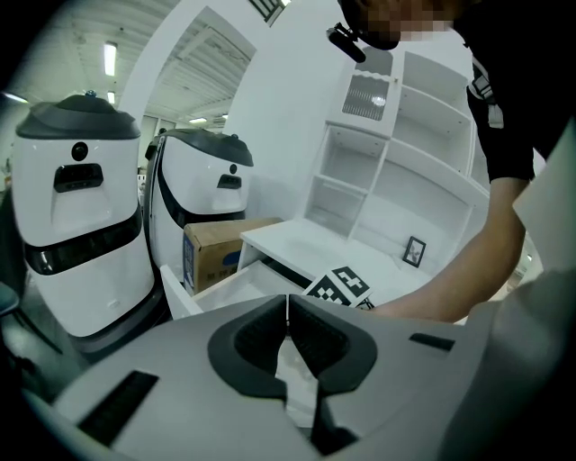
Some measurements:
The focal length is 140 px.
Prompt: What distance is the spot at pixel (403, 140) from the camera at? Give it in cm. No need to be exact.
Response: 58cm

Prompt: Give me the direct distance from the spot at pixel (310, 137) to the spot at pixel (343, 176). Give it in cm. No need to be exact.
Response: 37cm

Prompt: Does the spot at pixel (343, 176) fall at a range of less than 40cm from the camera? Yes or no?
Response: No

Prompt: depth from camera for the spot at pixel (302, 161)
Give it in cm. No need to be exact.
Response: 89cm

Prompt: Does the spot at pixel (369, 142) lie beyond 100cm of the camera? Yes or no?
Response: No

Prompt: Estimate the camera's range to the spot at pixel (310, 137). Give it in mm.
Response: 837mm

